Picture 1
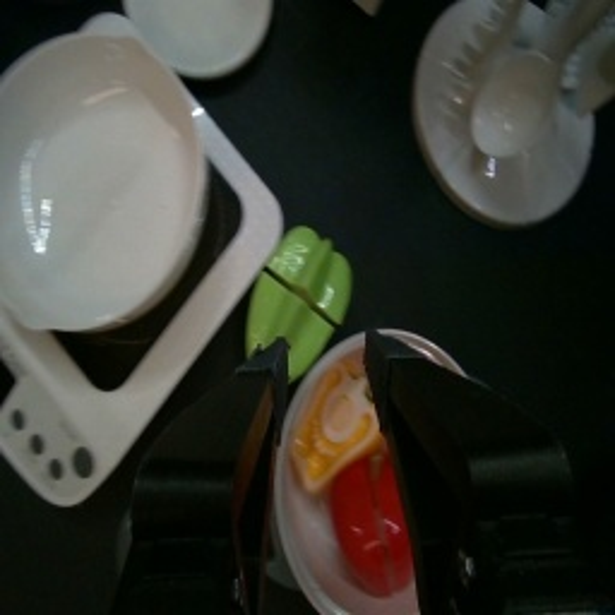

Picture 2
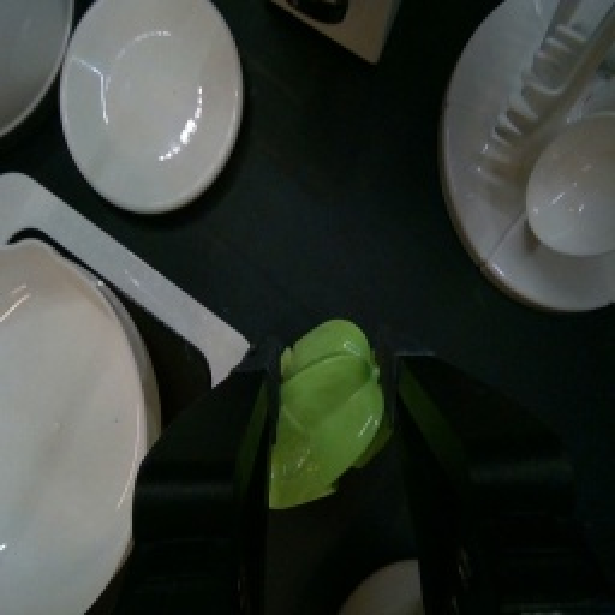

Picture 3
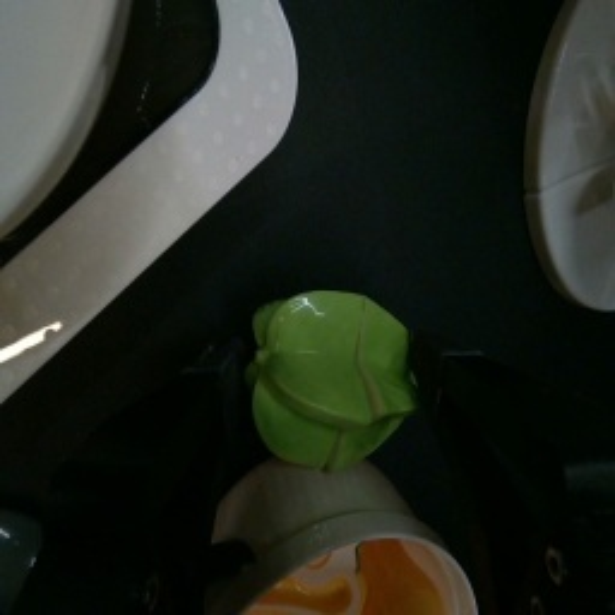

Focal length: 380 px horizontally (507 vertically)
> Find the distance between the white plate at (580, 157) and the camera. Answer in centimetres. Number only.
16.4
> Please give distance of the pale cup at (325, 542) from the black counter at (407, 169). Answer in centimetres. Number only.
10.7
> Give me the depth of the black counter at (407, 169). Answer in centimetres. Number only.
15.0
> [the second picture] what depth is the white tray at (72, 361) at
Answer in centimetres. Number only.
18.8
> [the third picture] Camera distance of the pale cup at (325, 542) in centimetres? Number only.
10.9
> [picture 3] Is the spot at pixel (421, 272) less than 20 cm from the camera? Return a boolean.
True
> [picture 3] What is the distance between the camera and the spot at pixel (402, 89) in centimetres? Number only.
14.4
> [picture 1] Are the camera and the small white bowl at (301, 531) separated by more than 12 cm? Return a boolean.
True
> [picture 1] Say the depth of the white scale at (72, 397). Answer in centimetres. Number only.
21.6
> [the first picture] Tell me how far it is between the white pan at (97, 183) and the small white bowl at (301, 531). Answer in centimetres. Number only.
19.8
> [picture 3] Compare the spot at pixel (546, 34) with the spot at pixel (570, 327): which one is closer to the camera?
spot at pixel (546, 34)
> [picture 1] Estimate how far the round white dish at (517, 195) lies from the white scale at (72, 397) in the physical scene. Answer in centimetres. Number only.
30.3
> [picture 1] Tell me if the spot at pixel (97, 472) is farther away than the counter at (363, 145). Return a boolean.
False
